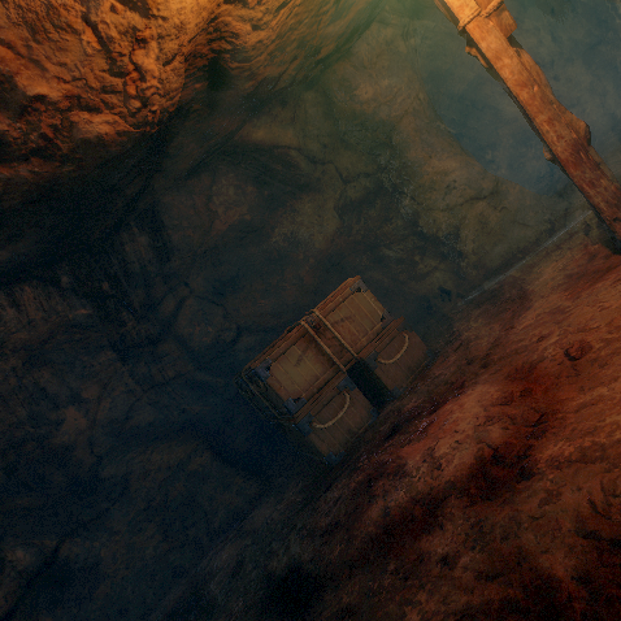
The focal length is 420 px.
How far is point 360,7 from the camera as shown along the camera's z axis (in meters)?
6.68

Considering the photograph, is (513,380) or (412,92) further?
(412,92)

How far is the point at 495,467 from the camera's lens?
9.46ft

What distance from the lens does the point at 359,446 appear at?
520 cm

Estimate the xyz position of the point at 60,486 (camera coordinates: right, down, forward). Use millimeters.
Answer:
(-4311, 3081, 7410)

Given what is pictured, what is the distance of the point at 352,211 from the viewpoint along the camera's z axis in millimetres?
9635

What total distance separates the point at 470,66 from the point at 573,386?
45.0 ft

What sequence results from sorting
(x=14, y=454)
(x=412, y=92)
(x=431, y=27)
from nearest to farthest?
(x=14, y=454), (x=412, y=92), (x=431, y=27)

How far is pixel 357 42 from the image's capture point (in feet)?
25.3

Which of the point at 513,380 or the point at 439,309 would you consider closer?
the point at 513,380

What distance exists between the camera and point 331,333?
577cm

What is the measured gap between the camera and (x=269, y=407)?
6.09 m

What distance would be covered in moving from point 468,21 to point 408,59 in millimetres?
4436

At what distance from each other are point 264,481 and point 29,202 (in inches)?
194

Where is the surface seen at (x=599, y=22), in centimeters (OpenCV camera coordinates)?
(976, -965, 1394)

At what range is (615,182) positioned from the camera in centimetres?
425

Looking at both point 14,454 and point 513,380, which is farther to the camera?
point 14,454

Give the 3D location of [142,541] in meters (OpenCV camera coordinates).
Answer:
(-2.59, 3.60, 6.45)

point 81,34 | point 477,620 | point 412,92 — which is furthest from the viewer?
point 412,92

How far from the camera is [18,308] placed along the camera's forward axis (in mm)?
6826

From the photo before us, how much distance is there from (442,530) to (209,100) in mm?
6529

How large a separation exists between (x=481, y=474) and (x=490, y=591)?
0.98m

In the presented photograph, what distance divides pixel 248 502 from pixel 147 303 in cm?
454
